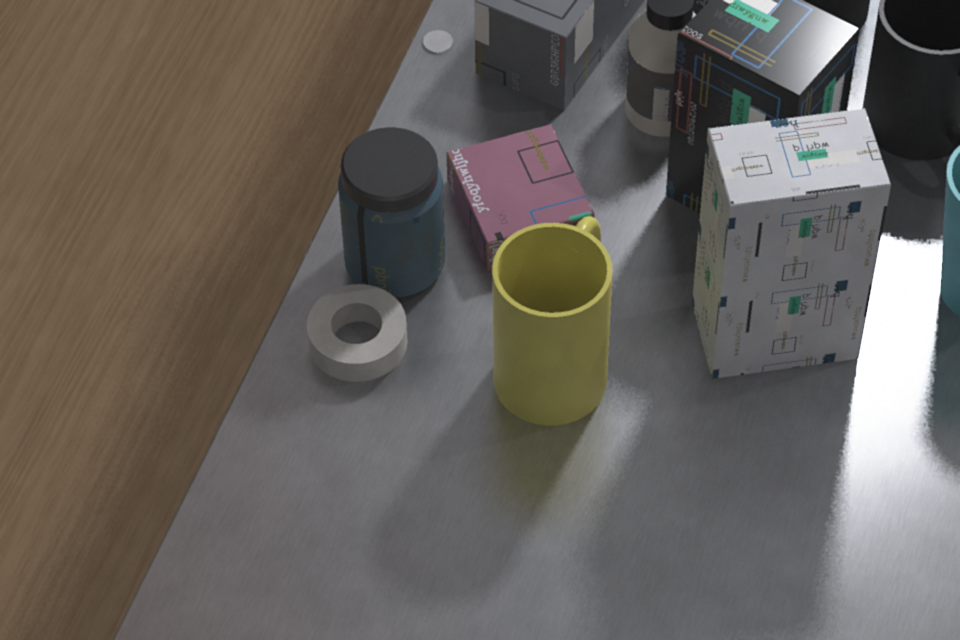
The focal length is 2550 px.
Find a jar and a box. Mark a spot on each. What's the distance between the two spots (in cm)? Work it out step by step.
Jar: pixel (392, 211), depth ≈ 154.6 cm
Box: pixel (514, 187), depth ≈ 163.3 cm
Difference in the image plane ≈ 7.8 cm
Depth difference = 163.3 - 154.6 = 8.7 cm
Total distance = √(difference in the image plane² + depth difference²) = √(7.8² + 8.7²) = 11.7 cm
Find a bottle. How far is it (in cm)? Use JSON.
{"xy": [654, 64], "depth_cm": 164.3}
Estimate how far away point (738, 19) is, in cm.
155.0
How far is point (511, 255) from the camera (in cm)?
151.5
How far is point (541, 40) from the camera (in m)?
1.67
